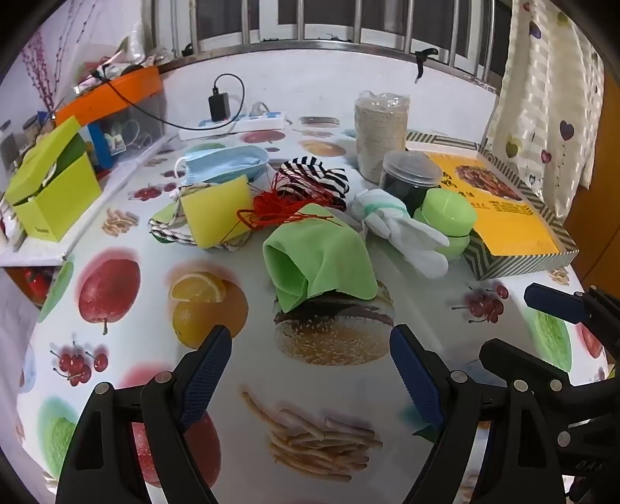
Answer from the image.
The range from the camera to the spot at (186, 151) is 0.399 m.
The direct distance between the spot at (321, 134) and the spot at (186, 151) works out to 0.279 m.
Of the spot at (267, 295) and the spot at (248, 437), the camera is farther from the spot at (267, 295).
